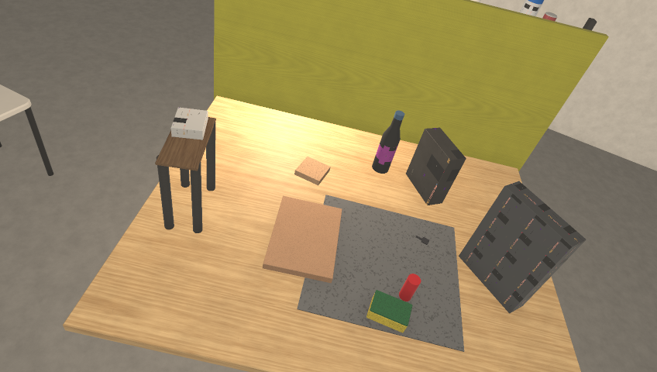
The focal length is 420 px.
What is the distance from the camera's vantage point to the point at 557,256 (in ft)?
3.15

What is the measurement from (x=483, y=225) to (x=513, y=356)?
0.33 meters

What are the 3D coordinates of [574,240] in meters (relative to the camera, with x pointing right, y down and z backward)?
(0.554, 0.123, -0.942)

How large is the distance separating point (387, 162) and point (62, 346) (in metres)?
1.45

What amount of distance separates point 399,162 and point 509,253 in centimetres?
55.0

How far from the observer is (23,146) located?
2360mm

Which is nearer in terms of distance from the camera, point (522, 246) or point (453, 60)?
point (522, 246)

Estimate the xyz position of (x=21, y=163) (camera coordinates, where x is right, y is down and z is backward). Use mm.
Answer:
(-1667, -120, -2268)

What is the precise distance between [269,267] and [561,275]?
205.1 cm

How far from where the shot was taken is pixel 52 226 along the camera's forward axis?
2023mm

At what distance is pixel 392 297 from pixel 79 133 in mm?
2305

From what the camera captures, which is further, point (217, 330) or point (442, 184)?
point (442, 184)

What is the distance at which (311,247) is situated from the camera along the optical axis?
44.37 inches

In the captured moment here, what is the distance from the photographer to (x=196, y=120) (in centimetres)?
103.1

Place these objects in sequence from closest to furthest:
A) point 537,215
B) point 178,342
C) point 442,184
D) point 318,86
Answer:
1. point 178,342
2. point 537,215
3. point 442,184
4. point 318,86

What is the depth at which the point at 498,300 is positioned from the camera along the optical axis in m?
1.14

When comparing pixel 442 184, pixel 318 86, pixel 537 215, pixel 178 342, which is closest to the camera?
pixel 178 342

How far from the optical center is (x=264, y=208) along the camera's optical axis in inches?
48.35

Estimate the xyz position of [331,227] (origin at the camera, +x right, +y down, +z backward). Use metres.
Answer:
(0.010, 0.118, -1.193)

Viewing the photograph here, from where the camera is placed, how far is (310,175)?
134.1 cm

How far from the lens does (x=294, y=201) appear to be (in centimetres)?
124.0

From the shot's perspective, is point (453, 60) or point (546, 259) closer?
point (546, 259)

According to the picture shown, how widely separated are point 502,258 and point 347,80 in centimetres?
78.6
